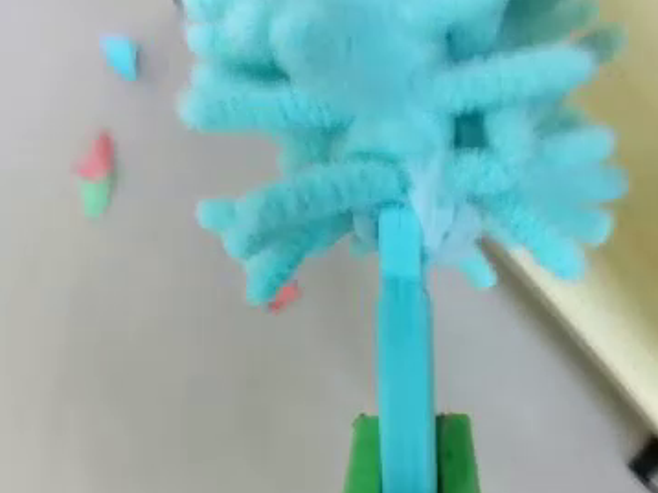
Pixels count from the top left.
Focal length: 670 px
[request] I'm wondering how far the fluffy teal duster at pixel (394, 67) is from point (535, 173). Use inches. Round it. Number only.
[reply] 1
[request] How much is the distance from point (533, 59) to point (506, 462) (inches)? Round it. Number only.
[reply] 13
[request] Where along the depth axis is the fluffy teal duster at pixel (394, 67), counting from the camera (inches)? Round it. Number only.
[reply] 4
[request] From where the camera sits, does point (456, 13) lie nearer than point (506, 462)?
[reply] Yes.
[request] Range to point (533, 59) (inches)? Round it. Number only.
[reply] 4
